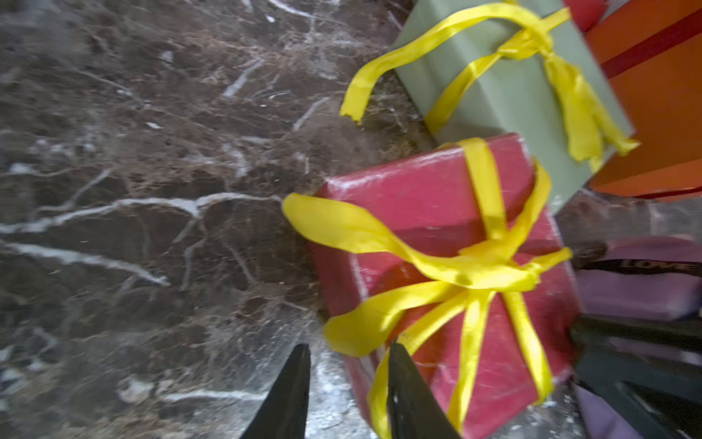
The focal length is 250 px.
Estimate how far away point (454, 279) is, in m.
0.104
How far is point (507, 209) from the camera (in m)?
0.136
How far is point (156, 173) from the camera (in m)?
0.159
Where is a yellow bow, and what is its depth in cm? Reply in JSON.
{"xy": [469, 276], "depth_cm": 10.5}
